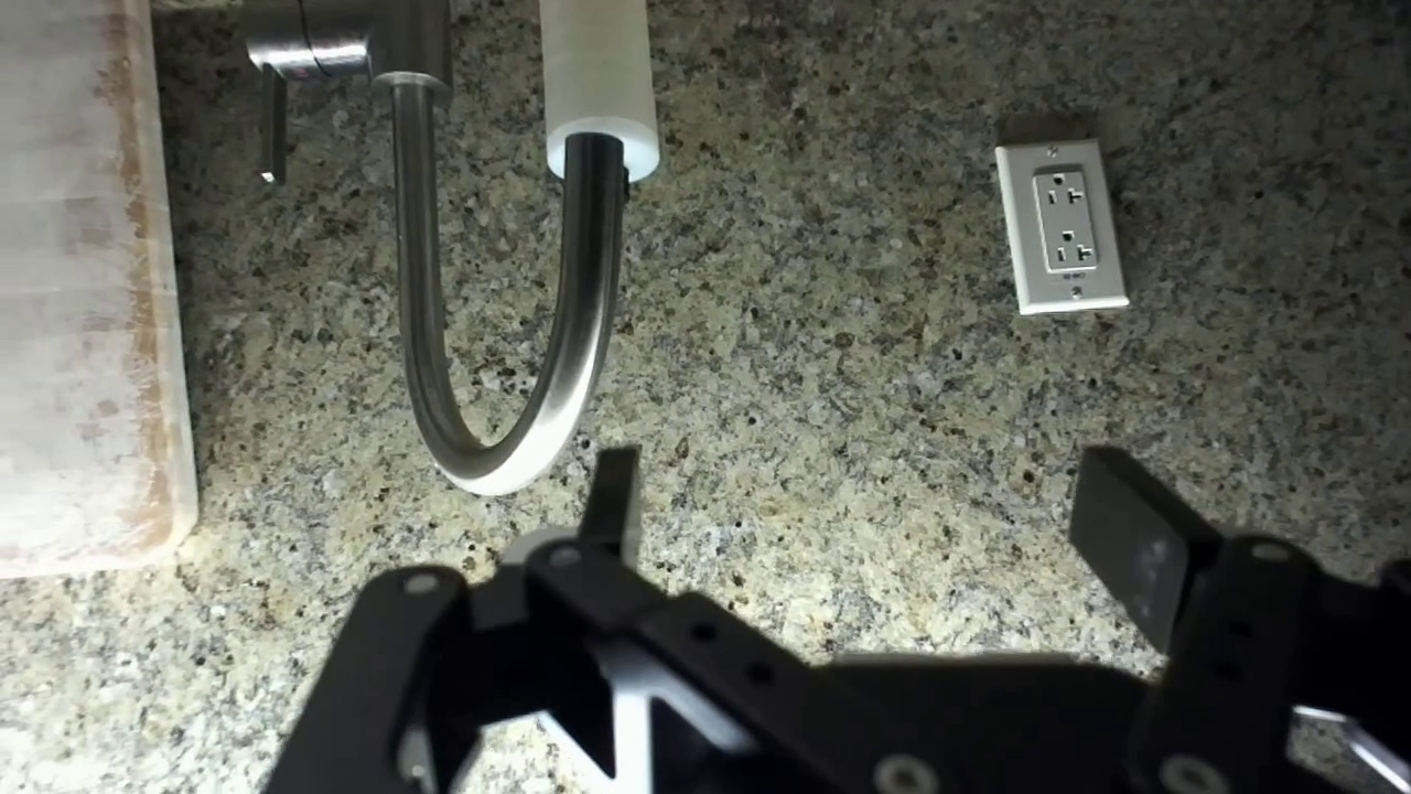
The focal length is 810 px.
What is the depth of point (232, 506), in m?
0.50
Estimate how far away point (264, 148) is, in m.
0.48
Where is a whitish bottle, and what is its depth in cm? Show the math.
Pixel: (598, 66)
Edges: (545, 93), (653, 87)
Apparent size = √((653 - 545)² + (93 - 87)²) = 108 px
Physical size ≈ 5.9 cm
Distance = focal length · physical size / apparent size = 810 · 5.9 / 108 = 44.2 cm
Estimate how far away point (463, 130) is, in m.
0.54
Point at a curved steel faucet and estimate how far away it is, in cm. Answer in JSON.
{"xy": [419, 276], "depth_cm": 46.3}
